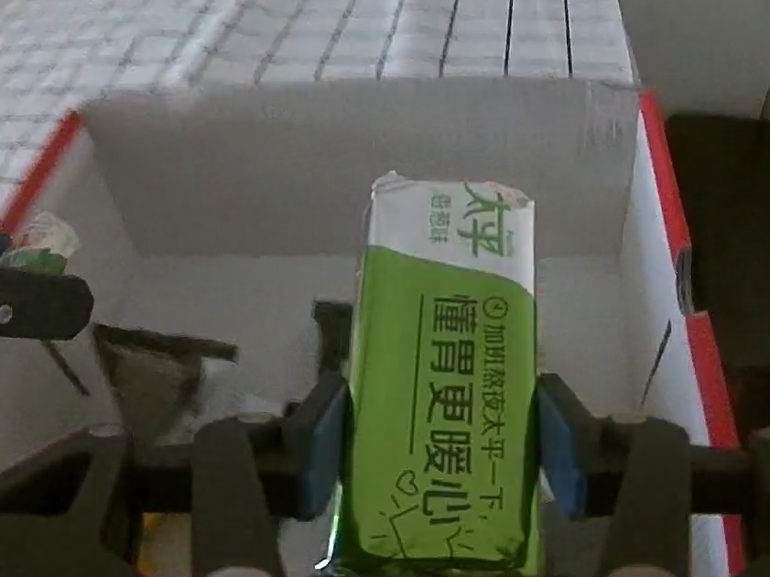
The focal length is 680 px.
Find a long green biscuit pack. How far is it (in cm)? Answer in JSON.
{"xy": [439, 447], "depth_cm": 12.4}
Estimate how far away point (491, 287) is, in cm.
14.4
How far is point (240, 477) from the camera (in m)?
0.076
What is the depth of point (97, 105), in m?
0.298
